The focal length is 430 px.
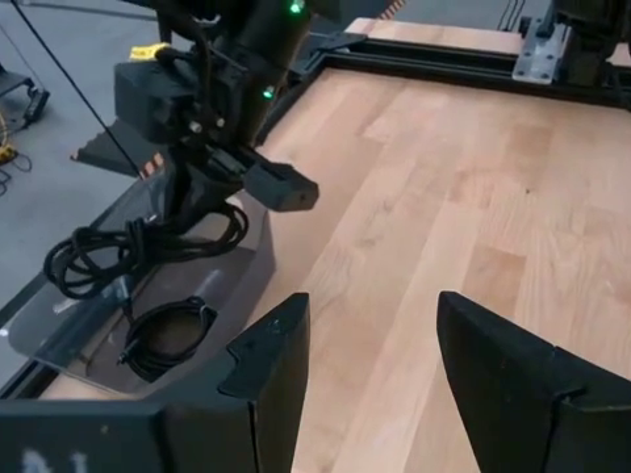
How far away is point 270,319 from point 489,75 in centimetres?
59.5

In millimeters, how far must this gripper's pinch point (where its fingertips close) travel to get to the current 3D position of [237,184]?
223

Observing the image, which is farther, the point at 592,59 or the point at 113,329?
the point at 592,59

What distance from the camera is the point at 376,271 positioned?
0.409 m

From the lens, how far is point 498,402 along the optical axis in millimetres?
73

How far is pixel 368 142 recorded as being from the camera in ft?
1.769

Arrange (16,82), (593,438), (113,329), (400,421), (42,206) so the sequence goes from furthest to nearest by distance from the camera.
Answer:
(16,82)
(42,206)
(113,329)
(400,421)
(593,438)

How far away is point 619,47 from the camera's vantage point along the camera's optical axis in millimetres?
597

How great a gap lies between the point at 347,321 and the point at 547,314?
173mm

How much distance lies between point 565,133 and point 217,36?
16.97 inches

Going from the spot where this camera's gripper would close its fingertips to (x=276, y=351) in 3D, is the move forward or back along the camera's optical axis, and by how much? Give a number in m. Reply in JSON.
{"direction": "back", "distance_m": 0.035}

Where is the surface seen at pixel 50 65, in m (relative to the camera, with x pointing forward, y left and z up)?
(2.834, 1.722, 1.116)

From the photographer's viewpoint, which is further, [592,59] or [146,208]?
[592,59]

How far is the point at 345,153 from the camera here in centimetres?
53.2

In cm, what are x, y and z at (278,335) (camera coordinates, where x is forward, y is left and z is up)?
(8.0, 0.7, -1.9)

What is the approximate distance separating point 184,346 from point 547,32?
0.649 metres

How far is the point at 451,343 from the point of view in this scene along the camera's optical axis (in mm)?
93

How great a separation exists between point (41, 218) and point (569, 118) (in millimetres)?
2035

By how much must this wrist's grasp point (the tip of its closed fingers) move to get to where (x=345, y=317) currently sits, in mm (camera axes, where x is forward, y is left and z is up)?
(273, -12, -53)

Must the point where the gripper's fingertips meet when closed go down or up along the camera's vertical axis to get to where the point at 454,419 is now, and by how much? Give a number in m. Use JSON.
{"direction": "down", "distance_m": 0.117}

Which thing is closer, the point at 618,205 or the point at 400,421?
the point at 400,421

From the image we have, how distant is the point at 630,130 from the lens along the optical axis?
0.491 m

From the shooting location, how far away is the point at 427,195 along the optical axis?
0.466m

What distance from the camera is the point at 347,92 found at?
0.616 m

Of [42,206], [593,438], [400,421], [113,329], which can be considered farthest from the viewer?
[42,206]

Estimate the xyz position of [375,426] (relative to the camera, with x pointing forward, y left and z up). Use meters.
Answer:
(0.317, -0.045, -0.143)

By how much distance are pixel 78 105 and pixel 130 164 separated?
821mm
